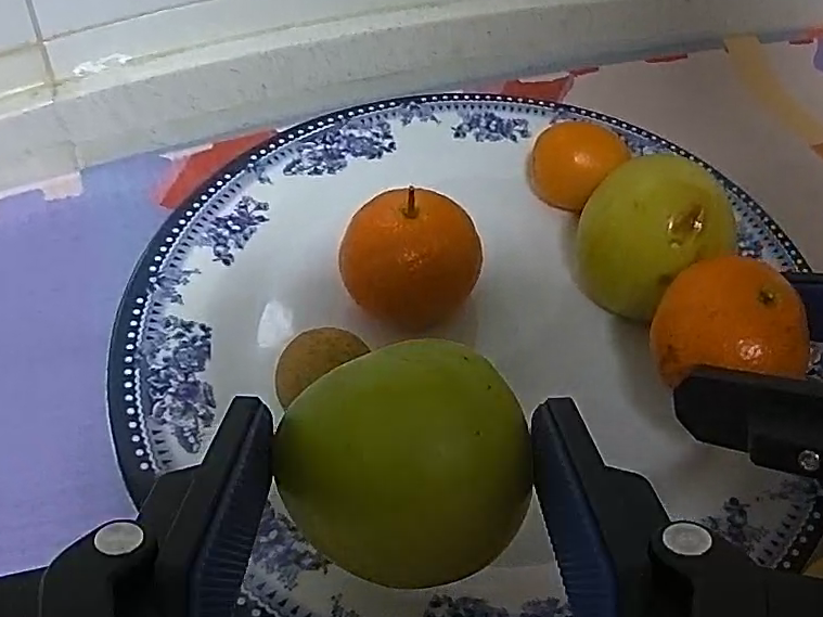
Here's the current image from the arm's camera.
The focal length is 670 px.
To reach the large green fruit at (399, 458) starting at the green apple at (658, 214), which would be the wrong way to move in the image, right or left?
right

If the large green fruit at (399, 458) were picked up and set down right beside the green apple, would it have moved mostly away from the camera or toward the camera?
away from the camera

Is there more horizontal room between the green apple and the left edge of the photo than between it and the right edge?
yes

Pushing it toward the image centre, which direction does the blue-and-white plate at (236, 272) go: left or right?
right

